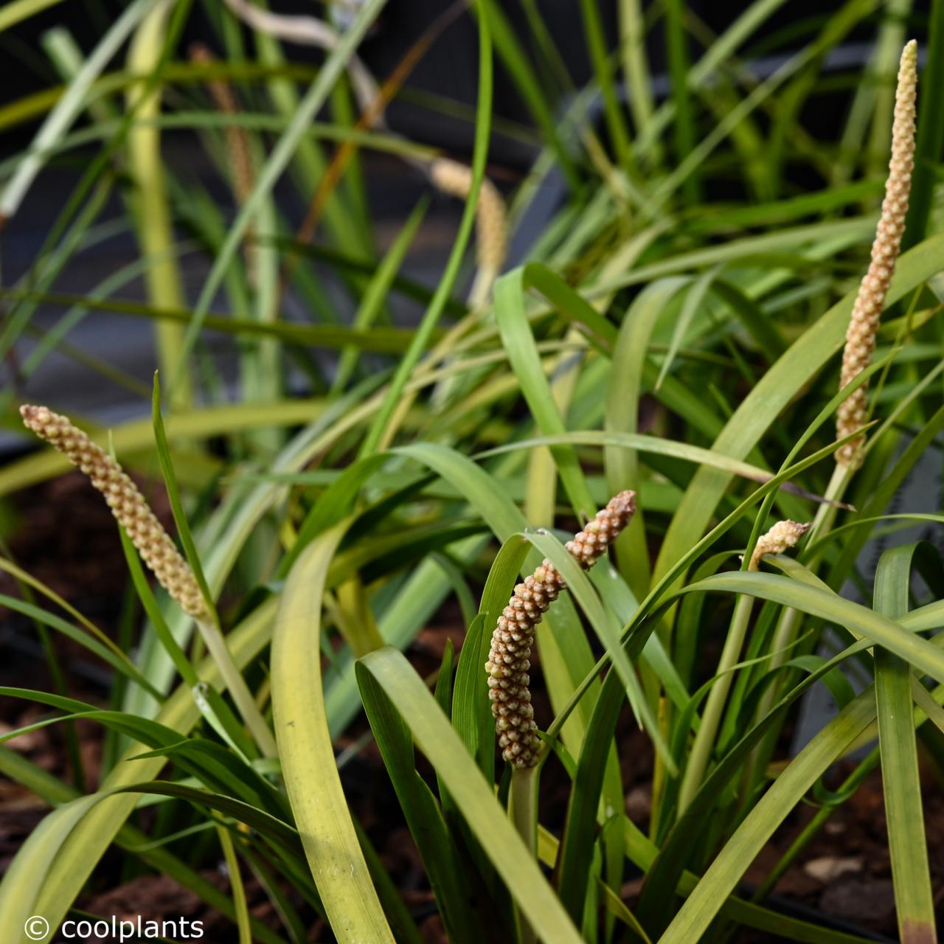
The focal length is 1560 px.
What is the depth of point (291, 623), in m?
0.237
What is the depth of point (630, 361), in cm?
26.7
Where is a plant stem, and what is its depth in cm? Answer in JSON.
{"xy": [793, 619], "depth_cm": 23.4}
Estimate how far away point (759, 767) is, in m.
0.250
